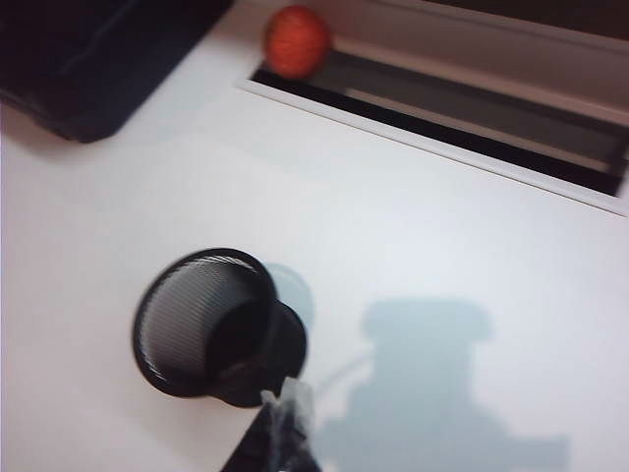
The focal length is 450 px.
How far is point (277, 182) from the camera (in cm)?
42.8
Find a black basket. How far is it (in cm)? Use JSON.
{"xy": [214, 334], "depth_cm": 35.8}
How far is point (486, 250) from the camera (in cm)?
35.6
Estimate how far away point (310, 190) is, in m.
0.42
